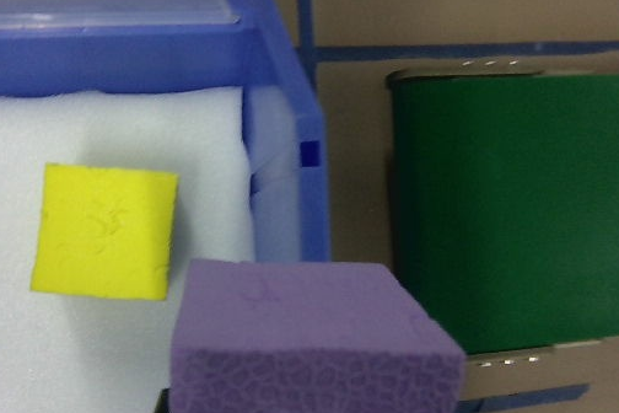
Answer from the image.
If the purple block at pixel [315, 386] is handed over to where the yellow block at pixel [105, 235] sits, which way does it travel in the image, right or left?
left
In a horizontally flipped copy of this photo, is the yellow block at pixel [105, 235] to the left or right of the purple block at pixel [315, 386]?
right
